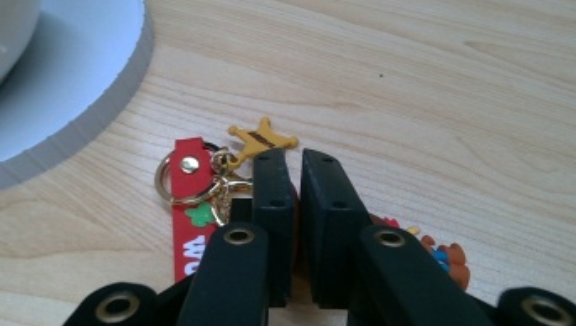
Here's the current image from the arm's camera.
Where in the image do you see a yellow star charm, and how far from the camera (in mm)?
(262, 138), 153 mm

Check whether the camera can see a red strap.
Yes

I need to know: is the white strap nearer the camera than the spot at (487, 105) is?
Not in the image

